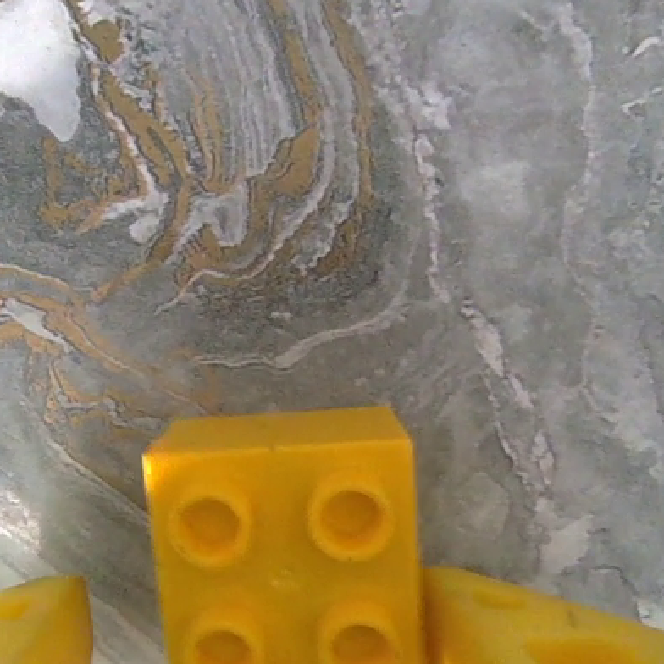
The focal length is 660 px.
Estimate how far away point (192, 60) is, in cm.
9.1
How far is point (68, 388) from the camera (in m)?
0.099
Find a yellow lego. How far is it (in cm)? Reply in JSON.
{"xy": [285, 546], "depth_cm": 7.8}
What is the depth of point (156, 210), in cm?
9.4
